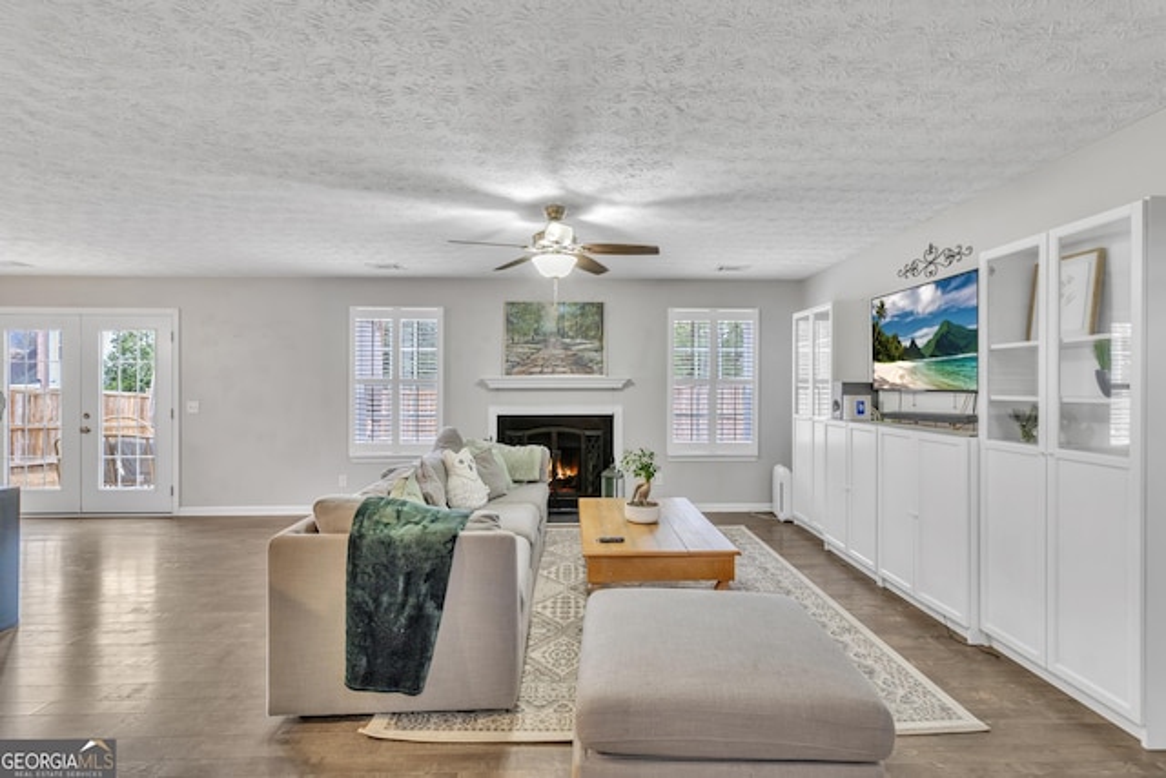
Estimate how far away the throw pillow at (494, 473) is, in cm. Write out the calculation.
Edges: (483, 448), (502, 496)
Real size ~ 41.1 cm
Size in pixels = sqrt((502 - 483)**2 + (496 - 448)**2) = 52 px
Focal length ~ 570 px
Depth = focal length * real size / size in pixels = 570 * 41.1 / 52 = 450.5 cm
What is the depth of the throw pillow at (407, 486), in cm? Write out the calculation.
Edges: (387, 493), (423, 493)
Real size ~ 20.0 cm
Size in pixels = 423 - 387 = 36 px
Depth = focal length * real size / size in pixels = 570 * 20.0 / 36 = 316.7 cm
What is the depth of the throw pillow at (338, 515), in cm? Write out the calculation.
Edges: (312, 506), (359, 506)
Real size ~ 19.5 cm
Size in pixels = 359 - 312 = 47 px
Depth = focal length * real size / size in pixels = 570 * 19.5 / 47 = 236.5 cm
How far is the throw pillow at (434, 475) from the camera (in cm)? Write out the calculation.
Edges: (431, 451), (441, 506)
Real size ~ 34.3 cm
Size in pixels = sqrt((441 - 431)**2 + (506 - 451)**2) = 56 px
Depth = focal length * real size / size in pixels = 570 * 34.3 / 56 = 349.1 cm
